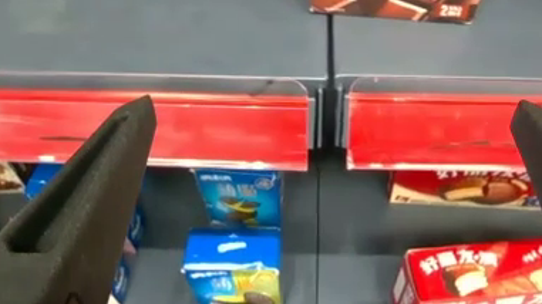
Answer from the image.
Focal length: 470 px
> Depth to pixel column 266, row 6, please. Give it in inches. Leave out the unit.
10.4
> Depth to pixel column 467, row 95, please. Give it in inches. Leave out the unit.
8.7
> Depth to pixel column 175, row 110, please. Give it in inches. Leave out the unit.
9.2
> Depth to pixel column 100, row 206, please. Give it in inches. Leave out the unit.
3.6
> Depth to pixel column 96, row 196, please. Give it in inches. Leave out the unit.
3.6
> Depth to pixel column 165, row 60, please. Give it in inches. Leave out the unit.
9.6
